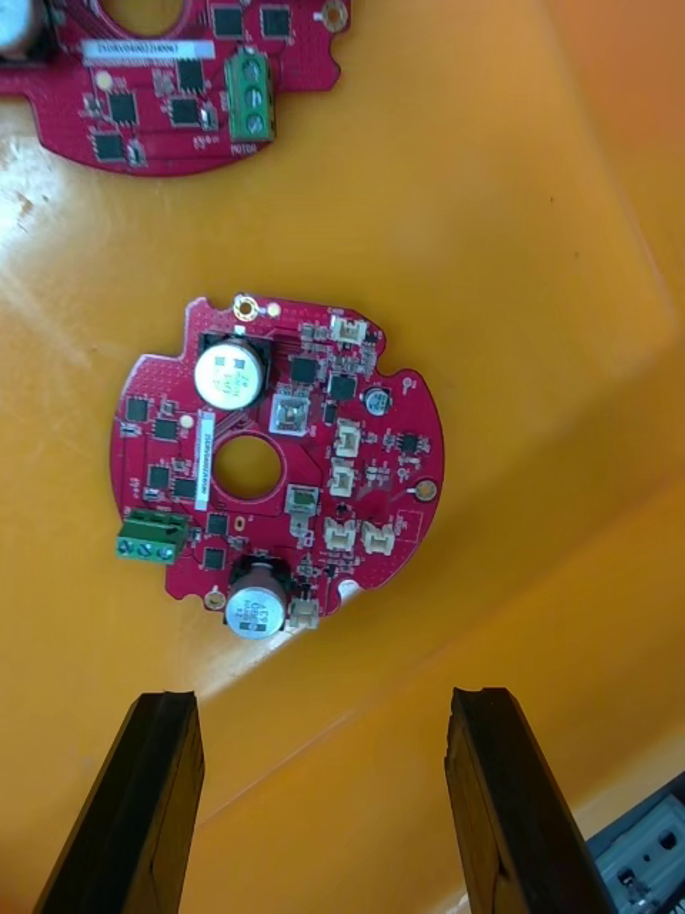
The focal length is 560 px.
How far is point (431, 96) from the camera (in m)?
0.142
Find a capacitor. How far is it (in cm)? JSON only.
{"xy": [256, 604], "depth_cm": 14.7}
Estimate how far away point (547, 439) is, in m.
0.179
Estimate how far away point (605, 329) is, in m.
0.172
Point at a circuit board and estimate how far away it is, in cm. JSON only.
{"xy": [360, 471], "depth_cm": 15.5}
